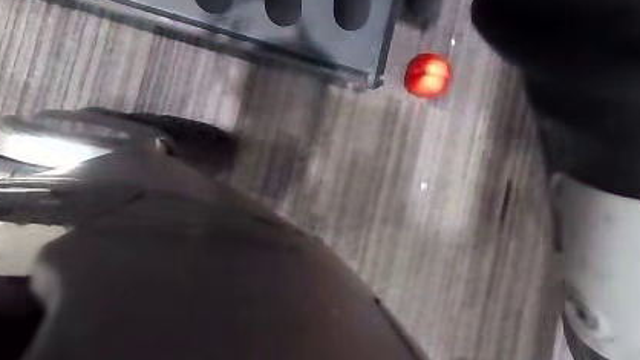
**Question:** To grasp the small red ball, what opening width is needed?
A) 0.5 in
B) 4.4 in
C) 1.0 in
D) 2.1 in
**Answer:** D

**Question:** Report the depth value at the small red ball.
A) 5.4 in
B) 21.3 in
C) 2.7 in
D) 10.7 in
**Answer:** B

